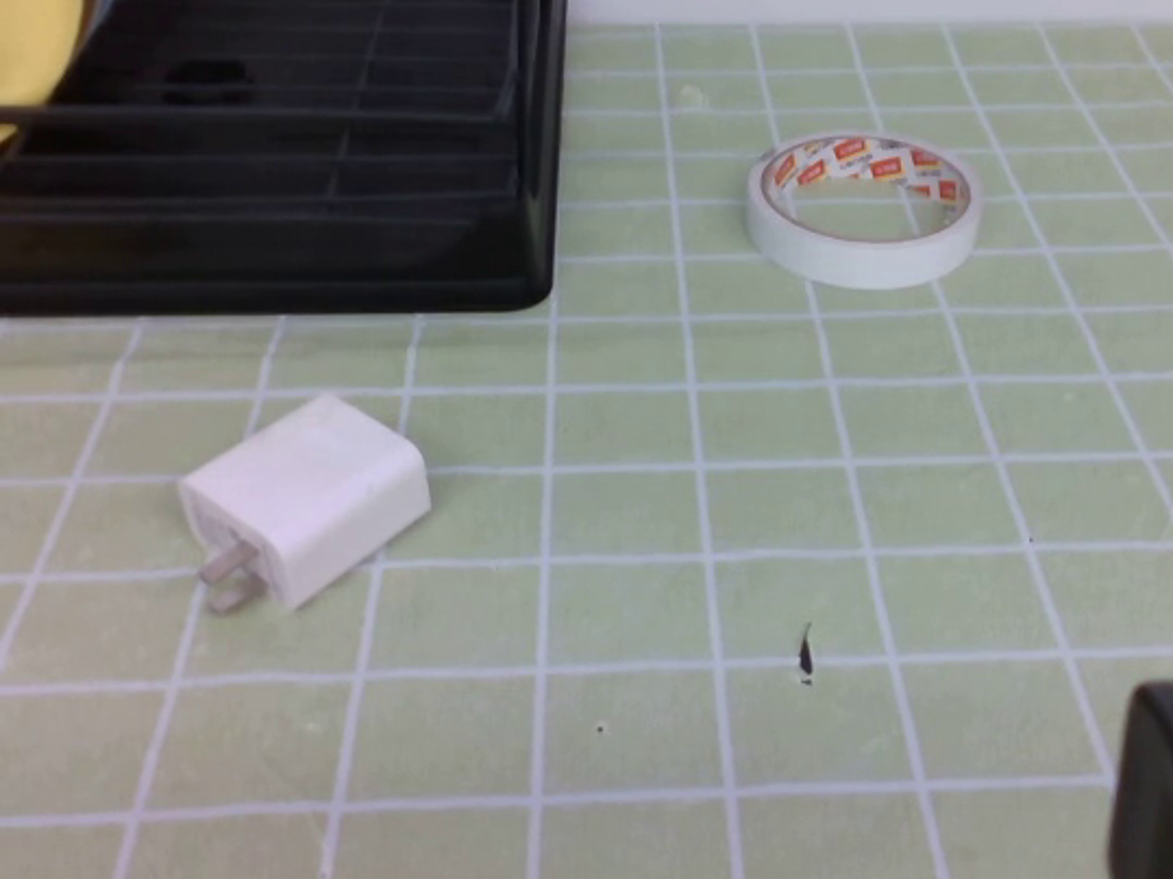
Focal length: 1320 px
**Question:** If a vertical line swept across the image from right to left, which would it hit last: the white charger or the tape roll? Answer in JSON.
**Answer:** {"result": "the white charger"}

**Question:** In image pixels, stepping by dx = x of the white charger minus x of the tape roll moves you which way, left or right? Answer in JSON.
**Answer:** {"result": "left"}

